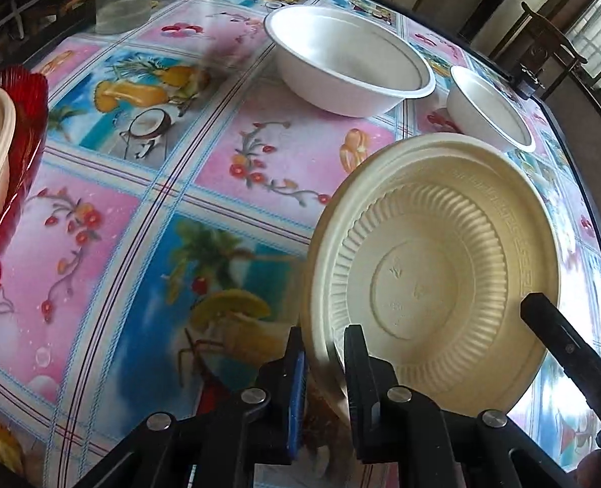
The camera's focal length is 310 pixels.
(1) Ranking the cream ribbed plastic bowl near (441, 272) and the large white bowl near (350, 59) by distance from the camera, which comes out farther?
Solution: the large white bowl
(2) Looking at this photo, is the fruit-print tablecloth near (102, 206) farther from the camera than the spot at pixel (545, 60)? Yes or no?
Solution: no
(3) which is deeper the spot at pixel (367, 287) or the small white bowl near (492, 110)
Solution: the small white bowl near (492, 110)
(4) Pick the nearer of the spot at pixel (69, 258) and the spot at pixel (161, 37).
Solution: the spot at pixel (69, 258)
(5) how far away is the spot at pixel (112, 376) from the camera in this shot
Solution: 12 centimeters
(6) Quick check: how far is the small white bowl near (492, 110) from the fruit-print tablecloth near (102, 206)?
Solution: 42 centimeters
